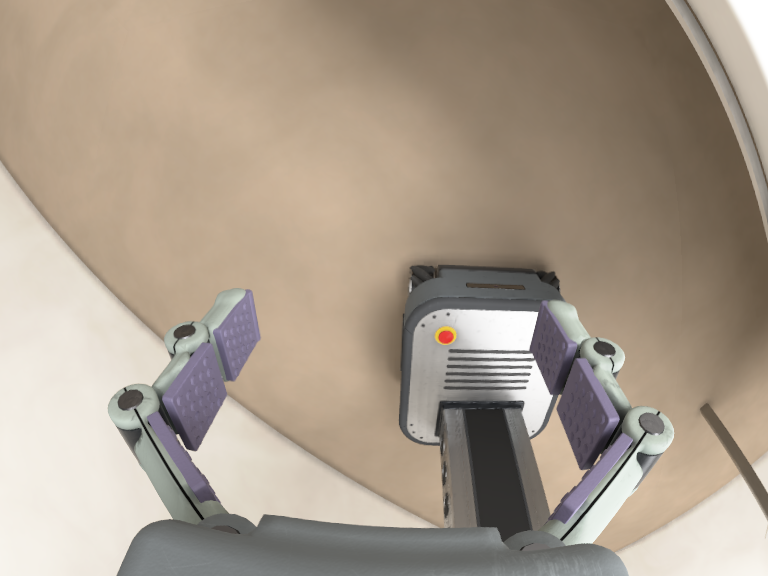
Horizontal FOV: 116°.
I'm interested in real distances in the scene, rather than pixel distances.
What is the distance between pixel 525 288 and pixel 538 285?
1.71 inches

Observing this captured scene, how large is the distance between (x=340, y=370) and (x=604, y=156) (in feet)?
3.29

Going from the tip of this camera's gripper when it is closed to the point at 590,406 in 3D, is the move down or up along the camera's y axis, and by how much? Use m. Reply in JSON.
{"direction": "down", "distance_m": 0.020}

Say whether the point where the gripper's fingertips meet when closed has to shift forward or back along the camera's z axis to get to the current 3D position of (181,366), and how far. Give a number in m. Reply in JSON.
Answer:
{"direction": "back", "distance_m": 0.044}

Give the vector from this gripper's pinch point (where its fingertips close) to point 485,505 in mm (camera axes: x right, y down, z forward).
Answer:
(193, 410, 496)

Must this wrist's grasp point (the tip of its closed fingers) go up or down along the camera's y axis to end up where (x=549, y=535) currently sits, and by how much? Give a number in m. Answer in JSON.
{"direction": "down", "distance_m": 0.033}

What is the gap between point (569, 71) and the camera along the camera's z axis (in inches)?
29.56

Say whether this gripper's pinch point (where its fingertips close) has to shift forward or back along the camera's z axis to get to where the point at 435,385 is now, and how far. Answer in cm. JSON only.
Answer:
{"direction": "forward", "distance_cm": 73.9}

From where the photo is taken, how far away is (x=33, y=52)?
0.72 metres

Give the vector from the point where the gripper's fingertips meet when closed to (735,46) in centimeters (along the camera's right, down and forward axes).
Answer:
(23.9, -17.9, 0.2)

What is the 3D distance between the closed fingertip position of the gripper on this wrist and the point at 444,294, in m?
0.68

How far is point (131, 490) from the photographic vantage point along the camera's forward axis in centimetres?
77.7

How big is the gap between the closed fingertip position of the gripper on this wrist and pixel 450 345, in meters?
0.71

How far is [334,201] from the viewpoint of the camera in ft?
3.10

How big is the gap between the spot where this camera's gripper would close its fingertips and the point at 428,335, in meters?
0.69

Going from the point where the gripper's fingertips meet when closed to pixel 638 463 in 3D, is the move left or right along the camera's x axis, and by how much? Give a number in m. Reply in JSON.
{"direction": "right", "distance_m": 0.058}

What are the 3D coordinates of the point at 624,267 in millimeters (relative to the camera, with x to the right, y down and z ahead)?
(714, -61, 970)

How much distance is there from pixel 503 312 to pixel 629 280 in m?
0.54

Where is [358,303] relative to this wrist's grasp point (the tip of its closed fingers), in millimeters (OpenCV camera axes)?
(-77, 32, 936)

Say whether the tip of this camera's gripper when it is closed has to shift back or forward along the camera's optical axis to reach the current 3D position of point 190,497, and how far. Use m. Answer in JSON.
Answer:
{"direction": "back", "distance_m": 0.076}
